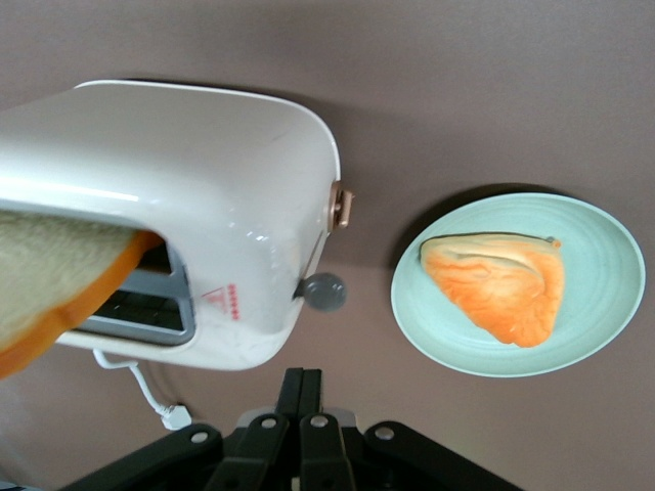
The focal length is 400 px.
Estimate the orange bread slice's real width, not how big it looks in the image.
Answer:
9.8 cm
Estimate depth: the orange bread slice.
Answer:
30.6 cm
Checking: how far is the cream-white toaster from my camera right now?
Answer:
17.6 cm
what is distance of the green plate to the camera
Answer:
31.4 cm
